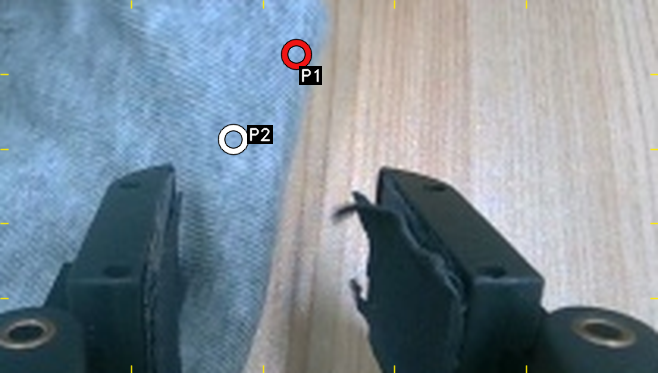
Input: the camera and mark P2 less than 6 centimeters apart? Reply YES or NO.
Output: NO
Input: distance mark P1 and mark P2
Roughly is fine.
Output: Estimated: 2 centimeters.
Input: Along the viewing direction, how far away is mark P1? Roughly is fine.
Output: Roughly 12 centimeters.
